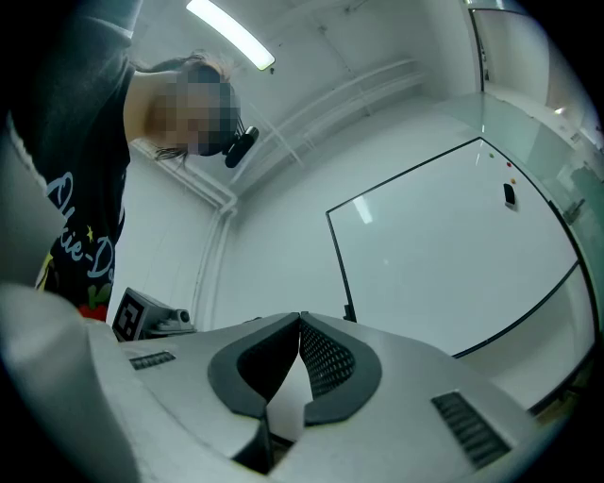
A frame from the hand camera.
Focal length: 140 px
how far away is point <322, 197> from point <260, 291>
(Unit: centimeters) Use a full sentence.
The distance from point <260, 291> to point <322, 197> is 116.1 centimeters.
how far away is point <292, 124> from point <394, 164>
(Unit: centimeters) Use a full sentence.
The distance from point <394, 164> to point <292, 124> is 156.7 centimeters.
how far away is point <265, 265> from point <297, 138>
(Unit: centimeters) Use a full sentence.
The distance from point <297, 138> to point <265, 265> is 170.0 centimeters.
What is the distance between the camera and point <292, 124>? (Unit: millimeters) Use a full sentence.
The camera sees point <292, 124> at a depth of 1760 millimeters.
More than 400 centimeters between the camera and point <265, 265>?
no
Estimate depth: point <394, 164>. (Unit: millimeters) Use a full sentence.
The estimated depth of point <394, 164> from the camera is 1120 millimeters.
